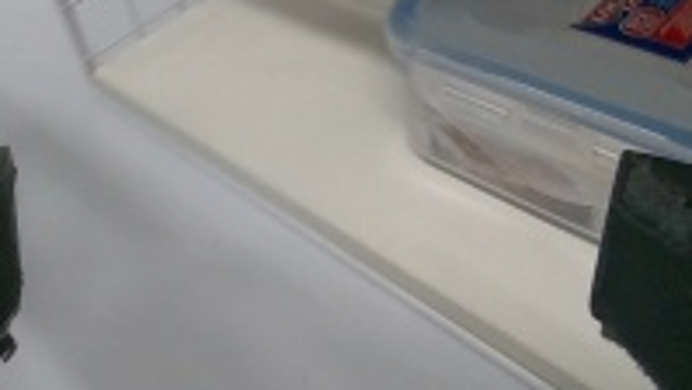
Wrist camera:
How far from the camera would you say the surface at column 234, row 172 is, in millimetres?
264

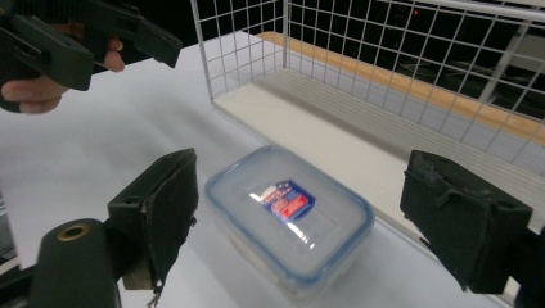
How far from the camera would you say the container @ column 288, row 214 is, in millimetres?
209

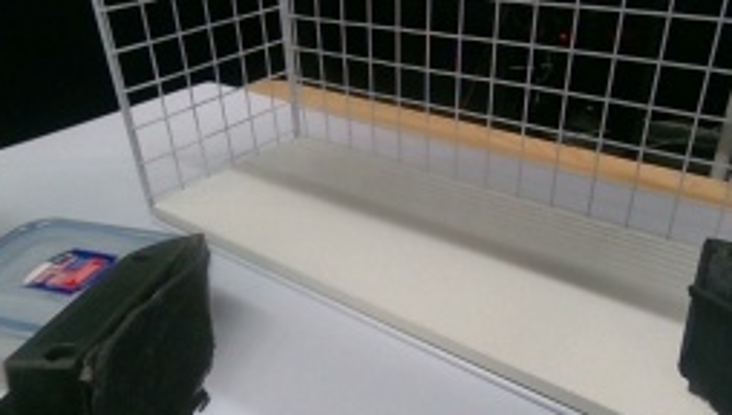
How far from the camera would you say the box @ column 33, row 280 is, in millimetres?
312

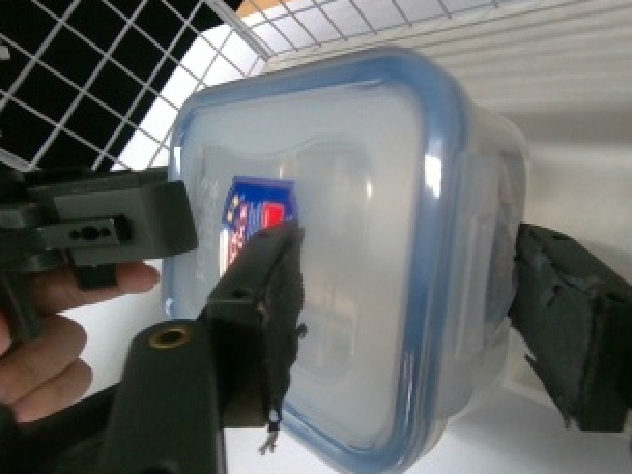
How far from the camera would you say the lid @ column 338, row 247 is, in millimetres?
95

